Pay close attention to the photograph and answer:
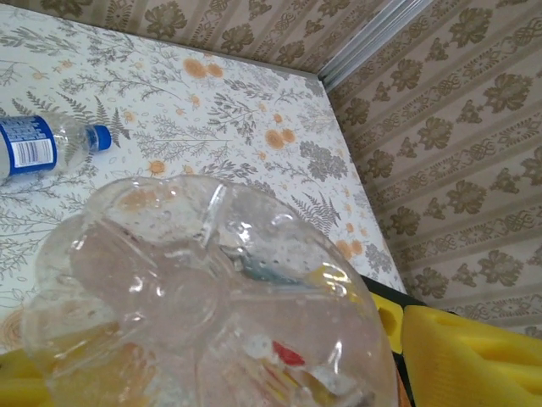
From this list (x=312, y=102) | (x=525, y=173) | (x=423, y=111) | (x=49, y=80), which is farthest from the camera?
(x=312, y=102)

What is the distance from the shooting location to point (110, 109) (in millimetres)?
436

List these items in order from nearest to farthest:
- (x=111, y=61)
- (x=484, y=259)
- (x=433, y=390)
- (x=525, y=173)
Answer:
(x=433, y=390)
(x=111, y=61)
(x=525, y=173)
(x=484, y=259)

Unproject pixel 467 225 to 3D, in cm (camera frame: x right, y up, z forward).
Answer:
(37.2, -4.0, 62.8)

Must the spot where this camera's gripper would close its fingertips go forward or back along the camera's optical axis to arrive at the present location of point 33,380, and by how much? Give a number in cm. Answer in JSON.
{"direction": "back", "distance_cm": 3.2}

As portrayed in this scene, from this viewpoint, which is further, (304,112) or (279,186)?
(304,112)

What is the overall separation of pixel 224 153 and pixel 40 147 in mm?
256

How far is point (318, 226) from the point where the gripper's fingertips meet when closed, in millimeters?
498

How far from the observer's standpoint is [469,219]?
2.048 ft

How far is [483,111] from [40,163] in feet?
2.21

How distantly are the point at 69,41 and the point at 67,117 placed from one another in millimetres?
164

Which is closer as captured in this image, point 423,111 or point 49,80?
point 49,80

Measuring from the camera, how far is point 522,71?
54.0cm

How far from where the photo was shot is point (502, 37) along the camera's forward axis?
0.56m

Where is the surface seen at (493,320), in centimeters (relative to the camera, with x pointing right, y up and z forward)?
(41.0, -21.7, 61.0)

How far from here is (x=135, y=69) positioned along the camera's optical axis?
1.586ft

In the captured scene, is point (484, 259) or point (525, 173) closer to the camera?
point (525, 173)

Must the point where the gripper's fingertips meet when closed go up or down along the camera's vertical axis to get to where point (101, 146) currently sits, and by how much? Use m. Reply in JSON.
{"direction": "up", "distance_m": 0.102}

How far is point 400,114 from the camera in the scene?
70.6 centimetres

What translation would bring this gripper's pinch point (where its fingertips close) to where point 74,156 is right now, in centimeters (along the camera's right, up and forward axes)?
(-22.0, 8.7, 26.6)

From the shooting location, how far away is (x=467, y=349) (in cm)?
6.6

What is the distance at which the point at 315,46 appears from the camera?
0.72 metres

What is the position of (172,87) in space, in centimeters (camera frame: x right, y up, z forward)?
(-15.8, 18.1, 51.1)

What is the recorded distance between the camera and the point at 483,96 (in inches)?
23.05

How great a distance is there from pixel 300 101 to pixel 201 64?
0.22 m

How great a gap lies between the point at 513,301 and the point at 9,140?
76.4cm

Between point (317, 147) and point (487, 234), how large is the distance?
358mm
